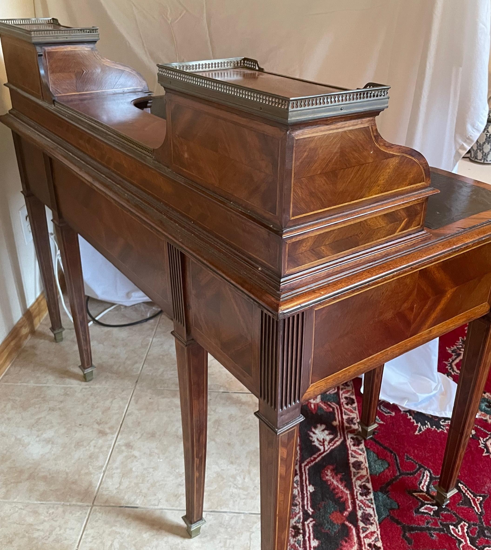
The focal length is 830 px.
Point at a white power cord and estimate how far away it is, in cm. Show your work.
Location: (59, 287)
Edges: (49, 234), (92, 324)
Apparent span = √((92 - 49)² + (324 - 234)²) = 100 px
True span ≈ 33.8 cm
Depth = focal length × true span / apparent span = 830 × 33.8 / 100 = 280.5 cm
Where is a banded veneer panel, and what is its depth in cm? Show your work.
Location: (222, 323)
Edges: (192, 260), (255, 392)
Apparent span = √((255 - 192)² + (392 - 260)²) = 146 px
True span ≈ 28.6 cm
Depth = focal length × true span / apparent span = 830 × 28.6 / 146 = 162.6 cm
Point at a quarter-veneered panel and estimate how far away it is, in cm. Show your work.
Location: (114, 234)
Edges: (53, 162), (171, 314)
Apparent span = √((171 - 53)² + (314 - 162)²) = 192 px
True span ≈ 43.9 cm
Depth = focal length × true span / apparent span = 830 × 43.9 / 192 = 189.8 cm
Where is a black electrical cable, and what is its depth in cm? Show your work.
Location: (123, 324)
Edges: (87, 314), (157, 316)
Apparent span = √((157 - 87)² + (316 - 314)²) = 70 px
True span ≈ 23.5 cm
Depth = focal length × true span / apparent span = 830 × 23.5 / 70 = 278.6 cm
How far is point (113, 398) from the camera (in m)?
2.415
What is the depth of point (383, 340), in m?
1.636
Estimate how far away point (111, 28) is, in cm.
247.2
